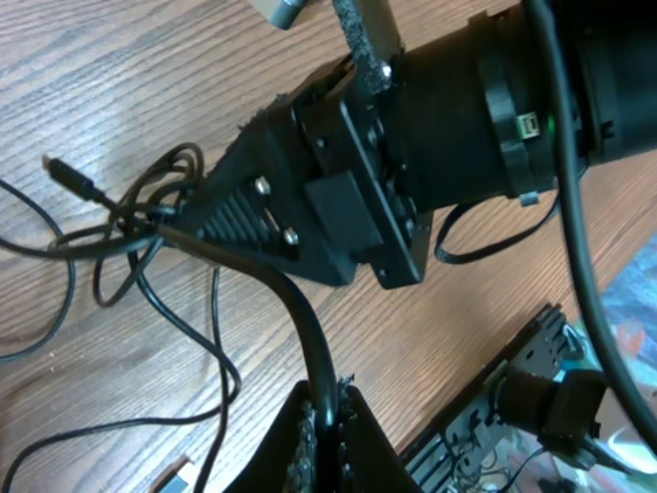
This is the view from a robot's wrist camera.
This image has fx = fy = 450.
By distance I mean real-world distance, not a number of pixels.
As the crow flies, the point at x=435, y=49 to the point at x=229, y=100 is 28.7 cm.
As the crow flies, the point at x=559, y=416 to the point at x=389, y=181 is 37.2 cm.
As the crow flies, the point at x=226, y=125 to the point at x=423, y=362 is 32.3 cm.
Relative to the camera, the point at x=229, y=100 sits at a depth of 39.0 cm.
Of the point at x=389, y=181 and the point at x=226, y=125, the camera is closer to the point at x=389, y=181.
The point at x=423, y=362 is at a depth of 49.5 cm.
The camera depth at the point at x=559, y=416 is 40.3 cm.
